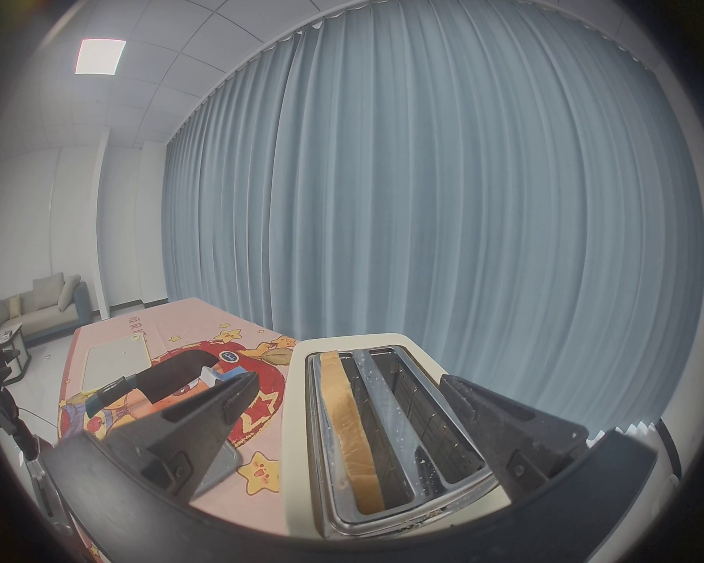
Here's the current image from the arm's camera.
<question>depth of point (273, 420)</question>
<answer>I'd say 0.240 metres.</answer>
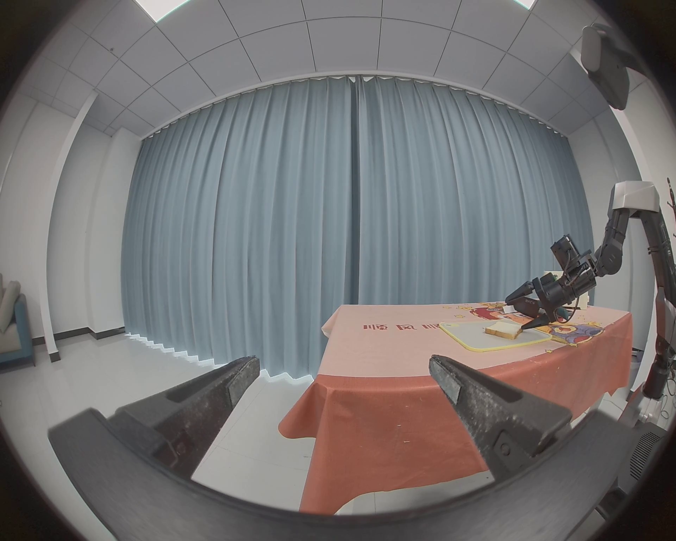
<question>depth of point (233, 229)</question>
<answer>I'd say 1.378 metres.</answer>
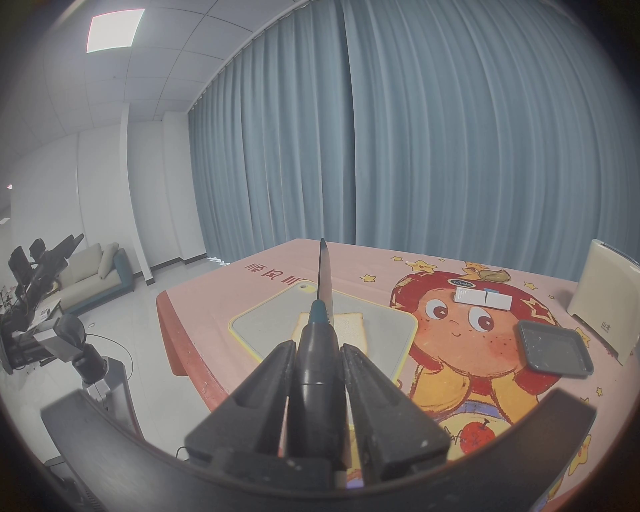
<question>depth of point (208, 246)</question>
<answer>I'd say 2.848 metres.</answer>
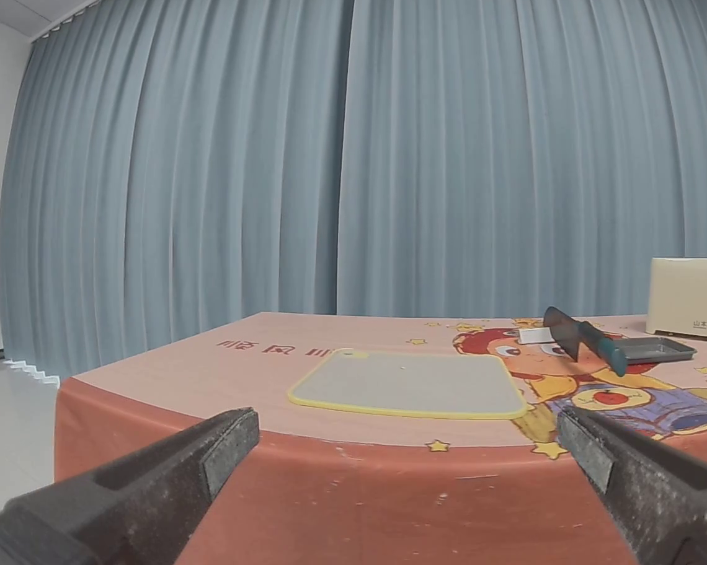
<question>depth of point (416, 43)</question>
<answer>I'd say 1.220 metres.</answer>
